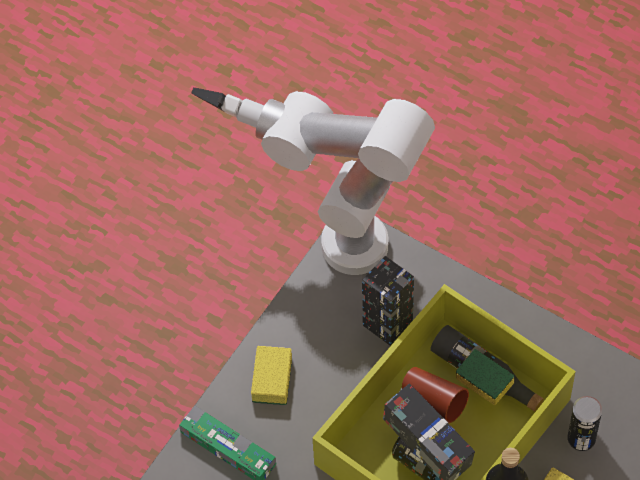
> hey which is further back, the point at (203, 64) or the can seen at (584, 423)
the point at (203, 64)
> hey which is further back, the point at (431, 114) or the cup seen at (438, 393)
the point at (431, 114)
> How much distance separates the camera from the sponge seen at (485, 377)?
381 cm
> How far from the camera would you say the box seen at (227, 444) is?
382 cm
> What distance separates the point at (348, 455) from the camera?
384 cm
